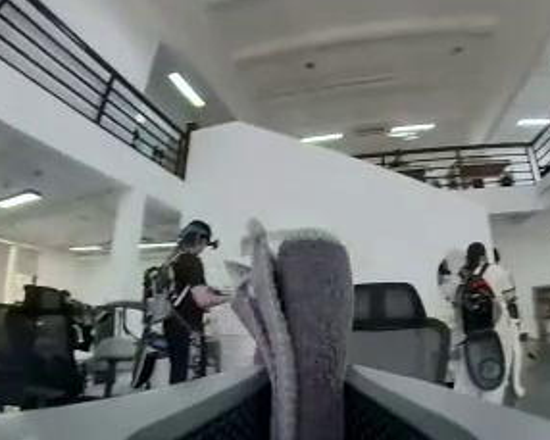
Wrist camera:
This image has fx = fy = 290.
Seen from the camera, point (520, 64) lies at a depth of 4.19 meters.
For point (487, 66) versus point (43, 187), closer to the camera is point (43, 187).
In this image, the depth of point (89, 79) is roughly 2.96 meters.
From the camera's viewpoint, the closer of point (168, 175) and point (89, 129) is point (89, 129).
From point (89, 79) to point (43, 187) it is 1.88 meters.
